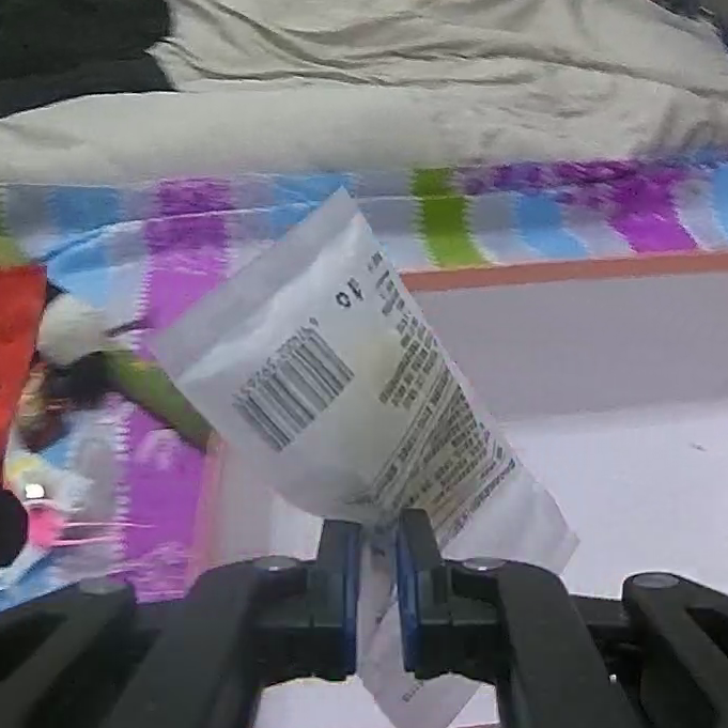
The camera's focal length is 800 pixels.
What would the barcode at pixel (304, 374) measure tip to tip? 2.2 cm.
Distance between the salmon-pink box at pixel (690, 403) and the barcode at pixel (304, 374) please 44.5 cm.
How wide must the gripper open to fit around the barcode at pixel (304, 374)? 1.4 cm.
